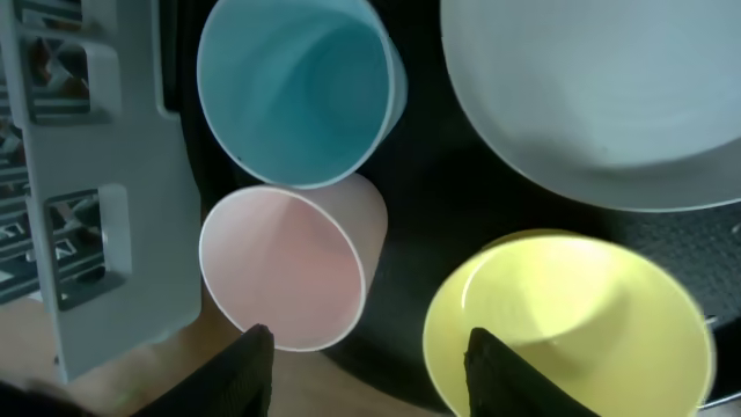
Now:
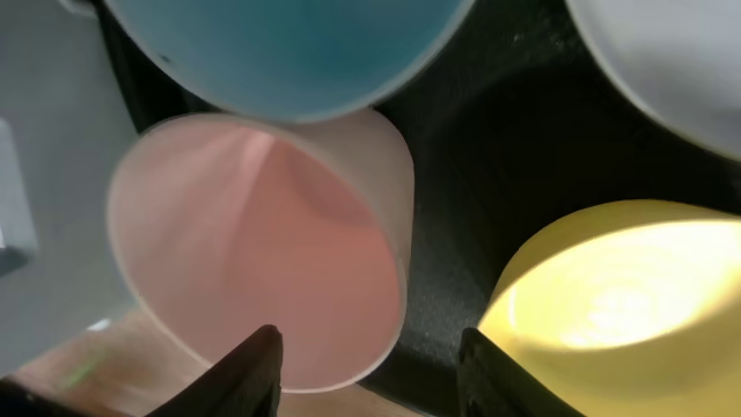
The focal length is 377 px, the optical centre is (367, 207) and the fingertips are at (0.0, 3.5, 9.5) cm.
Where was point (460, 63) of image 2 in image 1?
[412, 145]
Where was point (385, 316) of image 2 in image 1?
[349, 311]
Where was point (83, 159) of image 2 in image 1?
[165, 213]
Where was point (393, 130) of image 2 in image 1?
[373, 189]
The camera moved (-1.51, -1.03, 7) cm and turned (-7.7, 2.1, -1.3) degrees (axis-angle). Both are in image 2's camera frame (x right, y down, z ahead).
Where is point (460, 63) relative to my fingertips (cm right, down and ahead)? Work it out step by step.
Same point in image 1: (412, 145)
Lens distortion: small
Corrected for the turn = (412, 145) rotated by (7.7, -2.1, 1.3) degrees = (401, 93)
Parallax in x = 401 - 460 = -59 px
Pixels from centre = 401 - 367 = 34 px
Depth = (focal length · move right - pixels from centre · move ahead) / parallax = (377 · (-1.51) - 34 · 7) / (-59) = (-569.27 - 238) / (-59) = -807.27 / (-59) = 13.7 cm
Right of the camera = (x - centre x) · depth / focal length = (460 - 367) · 13.7 / 377 = 3.4 cm
Down from the camera = (y - centre y) · depth / focal length = (63 - 207) · 13.7 / 377 = -5.2 cm
Offset = (right, down, depth) - fingertips = (3.4, -5.2, 13.7) - (0.0, 3.5, 9.5) = (3.4, -8.7, 4.2) cm
If I closed now, would that point be between the fingertips? no
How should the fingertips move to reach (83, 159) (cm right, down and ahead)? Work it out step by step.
Same point in image 1: (165, 213)
Lens distortion: small
Corrected for the turn = (165, 213) rotated by (7.7, -2.1, 1.3) degrees = (146, 157)
Parallax in x = 146 - 83 = 63 px
Pixels from centre = 146 - 367 = -221 px
Depth = (focal length · move right - pixels from centre · move ahead) / parallax = (377 · (-1.51) - (-221) · 7) / 63 = (-569.27 - (-1547)) / 63 = 977.73 / 63 = 15.5 cm
Right of the camera = (x - centre x) · depth / focal length = (83 - 367) · 15.5 / 377 = -11.7 cm
Down from the camera = (y - centre y) · depth / focal length = (159 - 207) · 15.5 / 377 = -2.0 cm
Offset = (right, down, depth) - fingertips = (-11.7, -2.0, 15.5) - (0.0, 3.5, 9.5) = (-11.7, -5.5, 6.0) cm
If I closed now, would that point be between the fingertips? no
